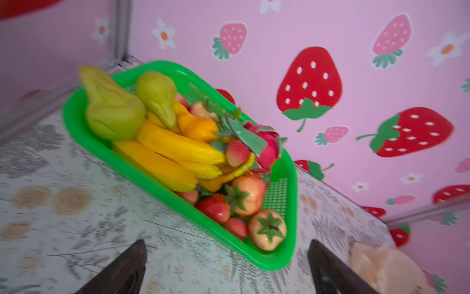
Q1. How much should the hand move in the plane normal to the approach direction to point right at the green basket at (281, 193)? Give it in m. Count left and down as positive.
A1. [-0.118, 0.140]

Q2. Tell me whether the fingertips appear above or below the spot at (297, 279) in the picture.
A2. above

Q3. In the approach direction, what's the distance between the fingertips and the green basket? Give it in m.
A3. 0.216

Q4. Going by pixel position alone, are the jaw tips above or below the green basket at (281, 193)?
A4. below

